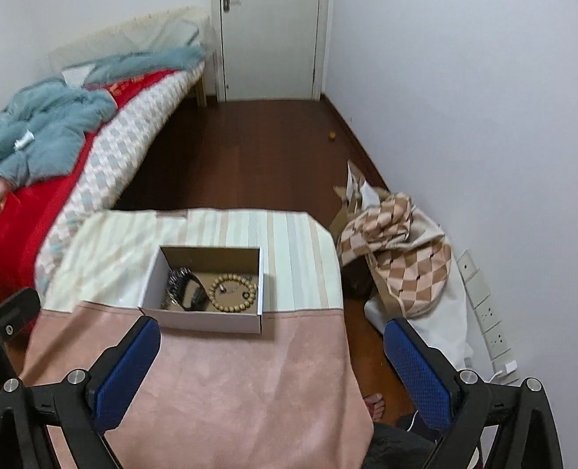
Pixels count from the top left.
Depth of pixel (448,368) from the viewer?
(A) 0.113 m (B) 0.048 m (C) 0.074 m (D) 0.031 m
(C)
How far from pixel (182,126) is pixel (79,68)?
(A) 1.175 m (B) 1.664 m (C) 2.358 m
(A)
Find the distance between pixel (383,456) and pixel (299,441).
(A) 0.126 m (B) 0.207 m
(A)
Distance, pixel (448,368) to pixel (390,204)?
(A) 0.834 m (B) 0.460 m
(A)
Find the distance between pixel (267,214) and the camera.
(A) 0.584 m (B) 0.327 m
(A)
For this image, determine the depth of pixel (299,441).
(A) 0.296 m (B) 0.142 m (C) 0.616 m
(A)
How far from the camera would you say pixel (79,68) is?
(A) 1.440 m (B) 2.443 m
(A)
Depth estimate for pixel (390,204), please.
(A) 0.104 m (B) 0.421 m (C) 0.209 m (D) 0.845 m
(D)
